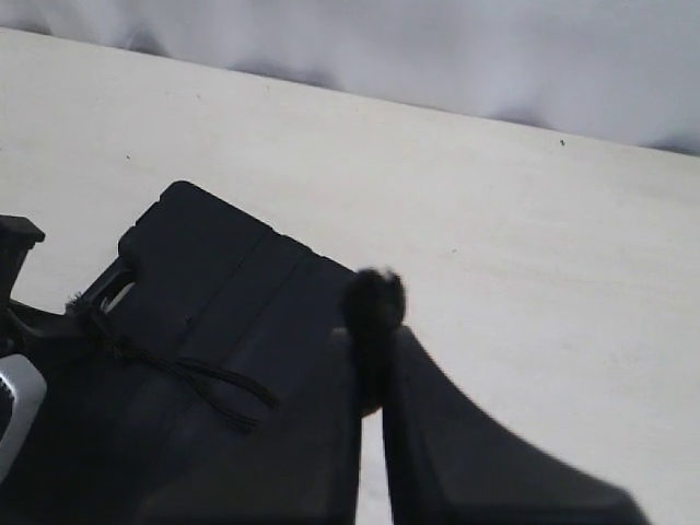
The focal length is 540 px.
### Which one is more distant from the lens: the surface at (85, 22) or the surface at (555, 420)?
The surface at (85, 22).

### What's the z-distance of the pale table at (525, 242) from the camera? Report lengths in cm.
51.8cm.

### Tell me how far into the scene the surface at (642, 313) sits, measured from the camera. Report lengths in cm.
49.3cm.

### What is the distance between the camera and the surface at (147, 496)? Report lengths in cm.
34.8cm.

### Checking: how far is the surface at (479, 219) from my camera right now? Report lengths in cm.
52.7cm.

